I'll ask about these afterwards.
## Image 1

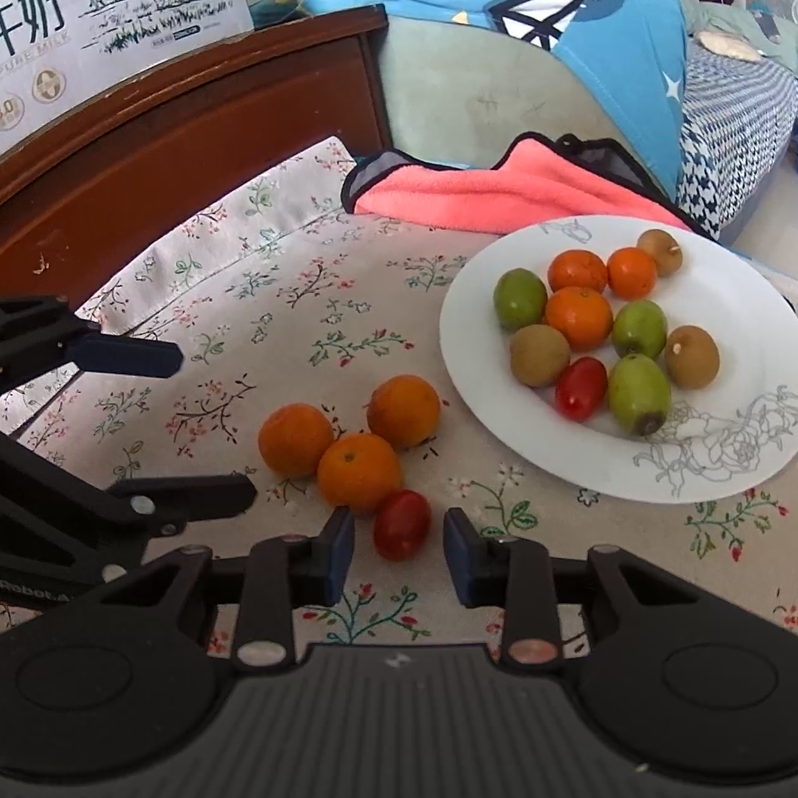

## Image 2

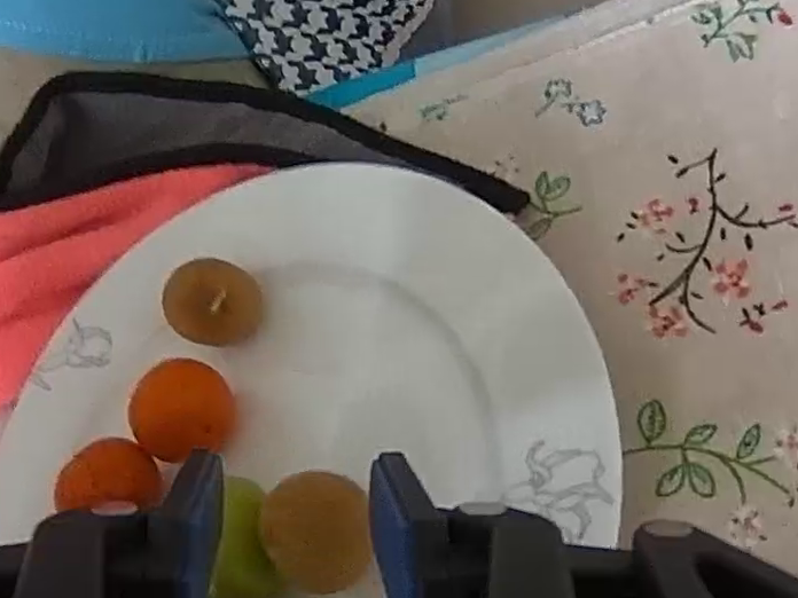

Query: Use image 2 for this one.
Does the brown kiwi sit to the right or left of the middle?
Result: left
